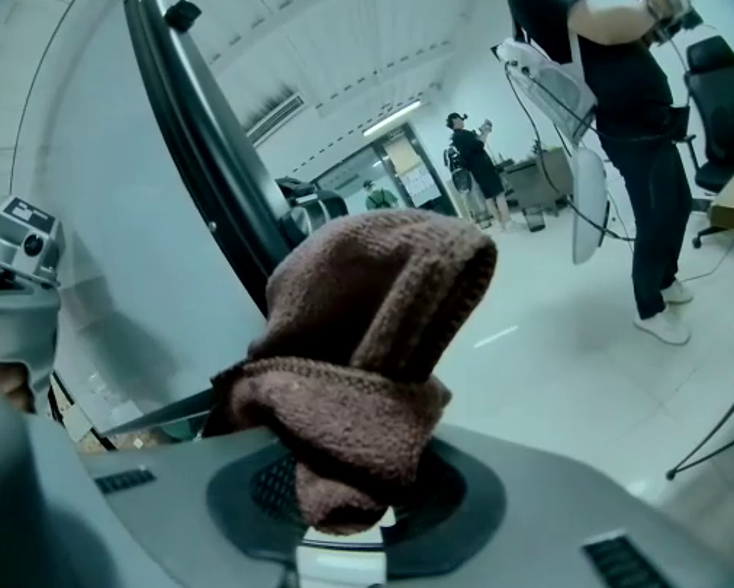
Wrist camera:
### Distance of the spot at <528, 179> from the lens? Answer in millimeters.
2240 mm

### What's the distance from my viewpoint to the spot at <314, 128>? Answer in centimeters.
312.1 cm

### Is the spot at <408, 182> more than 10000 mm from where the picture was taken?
no

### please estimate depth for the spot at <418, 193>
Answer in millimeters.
4591 mm

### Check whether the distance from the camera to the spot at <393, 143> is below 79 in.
no

